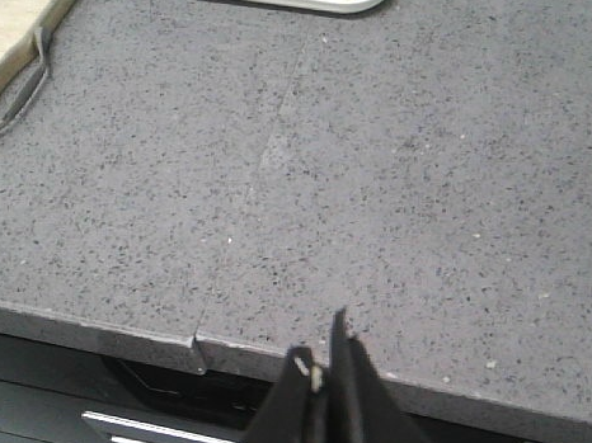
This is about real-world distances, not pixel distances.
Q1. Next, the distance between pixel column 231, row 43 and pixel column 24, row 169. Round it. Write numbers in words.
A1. Sixteen centimetres.

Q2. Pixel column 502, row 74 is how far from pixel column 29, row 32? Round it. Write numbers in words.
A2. Thirty-one centimetres.

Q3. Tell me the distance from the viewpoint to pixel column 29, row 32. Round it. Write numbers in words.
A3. Forty-two centimetres.

